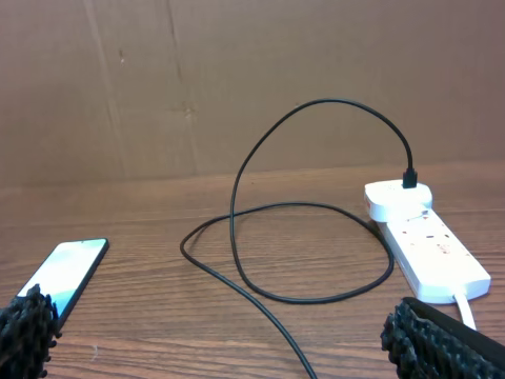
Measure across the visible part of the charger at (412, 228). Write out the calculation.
Actual size ≈ 16.7 cm
Opposite edges: (380, 182), (471, 312)
Size in pixels = √((471 - 380)² + (312 - 182)²) = 159 px
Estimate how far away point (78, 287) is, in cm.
38.4
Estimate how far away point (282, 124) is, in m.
0.592
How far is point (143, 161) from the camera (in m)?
0.661
